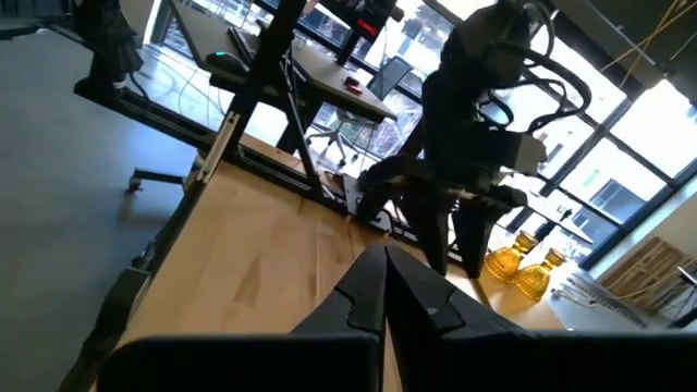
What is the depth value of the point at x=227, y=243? 56 cm.
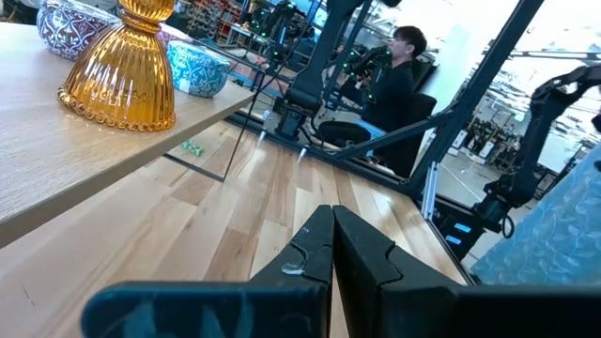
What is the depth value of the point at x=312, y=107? 73 cm.
